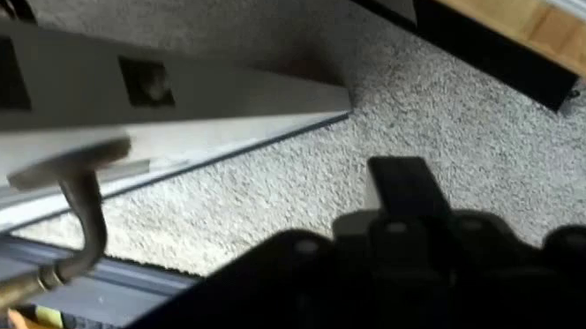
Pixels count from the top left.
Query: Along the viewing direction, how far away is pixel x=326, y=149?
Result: 1.287 m.
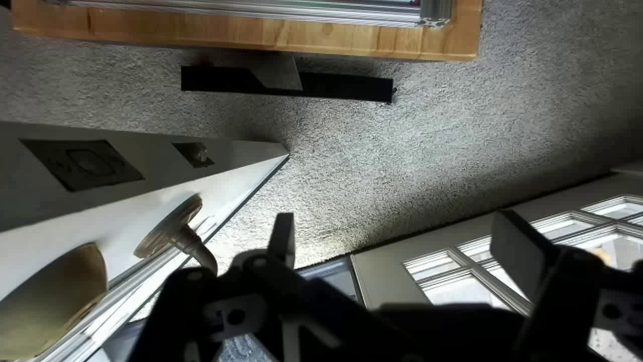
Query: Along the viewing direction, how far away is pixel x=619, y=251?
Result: 0.936 m.
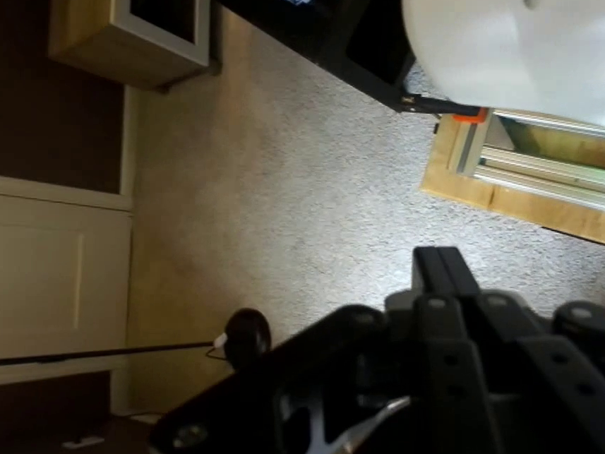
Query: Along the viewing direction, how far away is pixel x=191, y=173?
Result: 2.274 m.
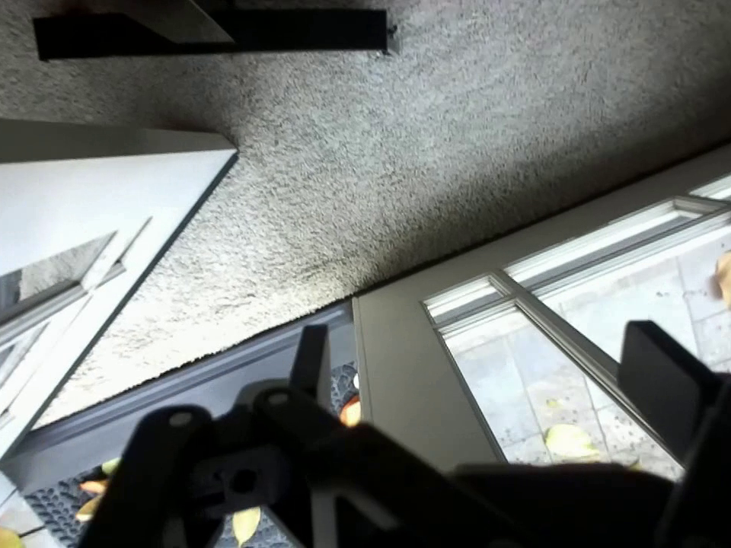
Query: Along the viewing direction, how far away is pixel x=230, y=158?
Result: 1.184 m.
